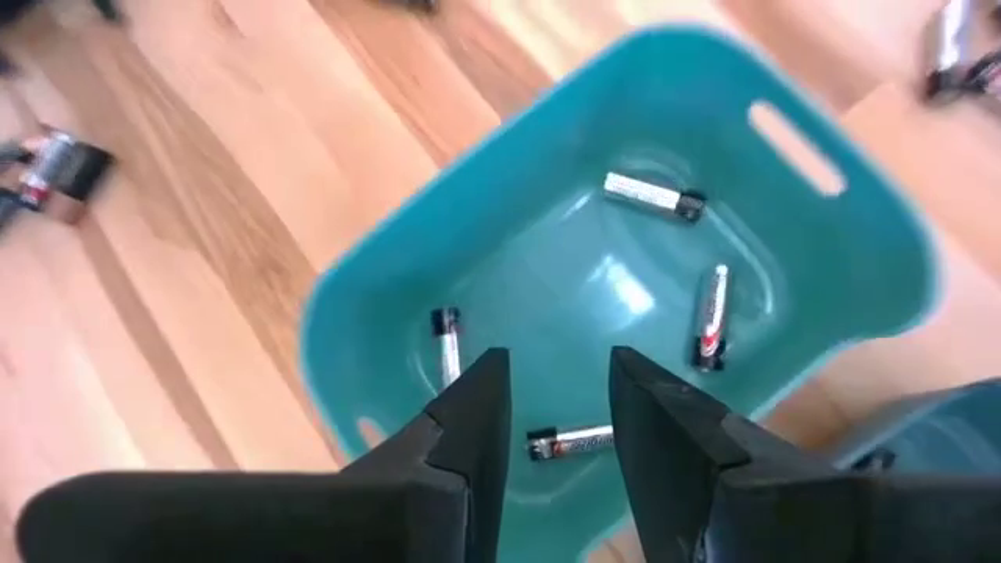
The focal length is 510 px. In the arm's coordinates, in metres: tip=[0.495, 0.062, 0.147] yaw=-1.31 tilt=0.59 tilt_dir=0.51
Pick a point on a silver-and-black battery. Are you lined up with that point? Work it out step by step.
Silver-and-black battery: pixel (554, 444)
Where the gripper would land: (573, 384)
Offset right in the picture: about -0.008 m
Offset up in the picture: about -0.028 m
Picture right, in the arm's axes = (cos(yaw), sin(yaw)) = (cos(-1.31), sin(-1.31)) = (0.258, -0.966)
Picture up, in the arm's axes = (-sin(yaw), cos(yaw)) = (0.966, 0.258)
Move = offset right * picture right + offset up * picture up = -0.008 * (0.258, -0.966) + (-0.028) * (0.966, 0.258) = (-0.029, 0.001) m
Goal = tip + move = (0.495, 0.062) + (-0.029, 0.001) = (0.466, 0.063) m
Distance to move = sqrt((-0.029)^2 + 0.001^2) = 0.029 m
Lined up (within 0.02 m)? 0.029 >= 0.02, so no
